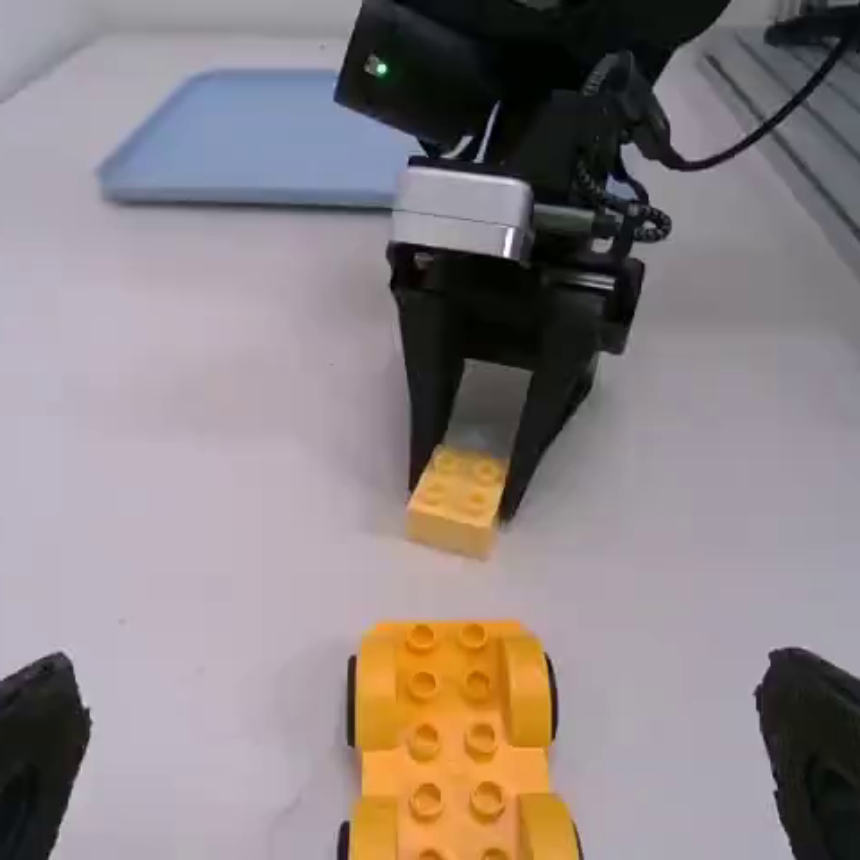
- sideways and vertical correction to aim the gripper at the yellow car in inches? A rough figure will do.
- right by 0 in, then down by 4 in
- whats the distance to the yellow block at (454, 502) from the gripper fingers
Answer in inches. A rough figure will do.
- 7 in
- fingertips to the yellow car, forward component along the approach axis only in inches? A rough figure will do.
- 3 in
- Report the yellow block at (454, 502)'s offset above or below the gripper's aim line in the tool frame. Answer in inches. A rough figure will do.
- down by 3 in
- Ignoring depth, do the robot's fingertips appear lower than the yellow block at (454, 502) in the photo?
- yes
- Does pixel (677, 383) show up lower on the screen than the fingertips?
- no
